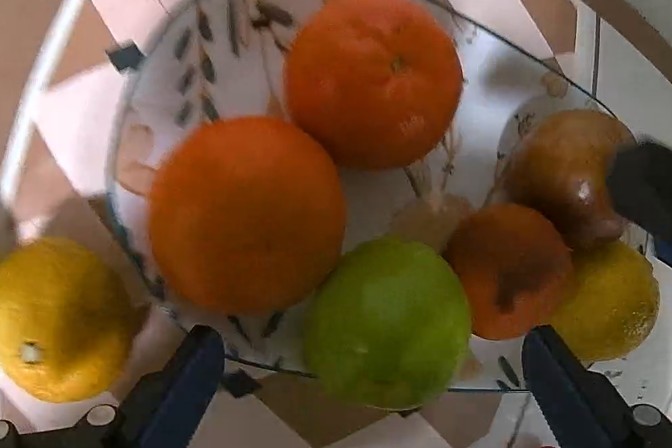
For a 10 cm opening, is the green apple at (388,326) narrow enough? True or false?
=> True
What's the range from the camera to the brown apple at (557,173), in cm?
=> 15.1 cm or so.
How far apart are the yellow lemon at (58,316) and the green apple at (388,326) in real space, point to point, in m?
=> It's about 0.096 m.
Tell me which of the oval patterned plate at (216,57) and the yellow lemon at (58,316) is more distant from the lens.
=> The oval patterned plate, it's more distant.
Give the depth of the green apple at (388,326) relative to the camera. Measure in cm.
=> It's roughly 11.1 cm from the lens.
